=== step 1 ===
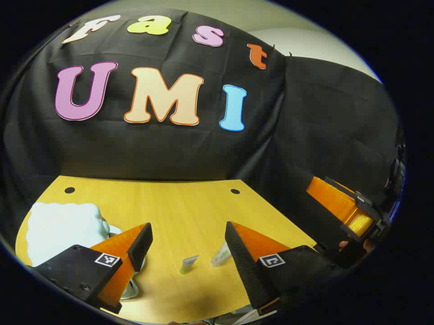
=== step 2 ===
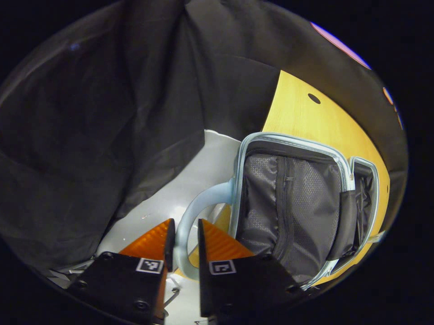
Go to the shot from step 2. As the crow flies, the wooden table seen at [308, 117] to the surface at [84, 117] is 21.8 inches.
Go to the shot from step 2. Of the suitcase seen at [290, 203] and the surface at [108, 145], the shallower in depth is the suitcase seen at [290, 203].
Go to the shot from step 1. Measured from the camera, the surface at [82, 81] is 14.0 inches away.
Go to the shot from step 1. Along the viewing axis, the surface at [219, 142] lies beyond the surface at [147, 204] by 8.8 inches.
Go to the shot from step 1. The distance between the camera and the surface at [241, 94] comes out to 30.2 inches.
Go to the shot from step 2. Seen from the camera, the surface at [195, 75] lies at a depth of 20.6 inches.
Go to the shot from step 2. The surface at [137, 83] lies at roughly 11.7 inches from the camera.
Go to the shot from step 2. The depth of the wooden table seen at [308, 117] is 12.5 inches.
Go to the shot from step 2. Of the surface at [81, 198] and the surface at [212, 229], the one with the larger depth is the surface at [81, 198].
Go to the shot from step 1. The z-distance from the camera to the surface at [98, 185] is 24.1 inches.
